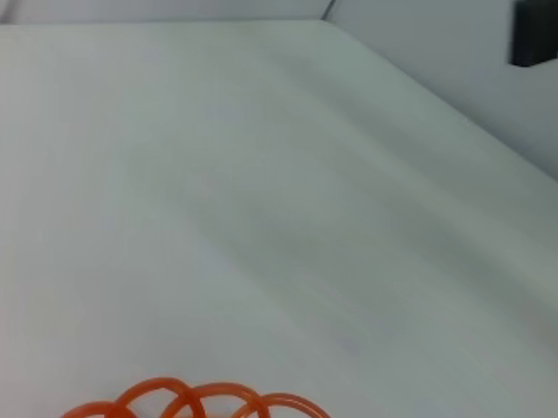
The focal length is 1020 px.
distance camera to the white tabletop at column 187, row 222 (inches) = 19.3
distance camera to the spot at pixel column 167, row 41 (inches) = 26.4
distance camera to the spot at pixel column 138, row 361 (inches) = 15.3
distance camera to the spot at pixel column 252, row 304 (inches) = 18.0
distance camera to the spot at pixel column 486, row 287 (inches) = 23.2
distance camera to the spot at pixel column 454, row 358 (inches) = 19.9
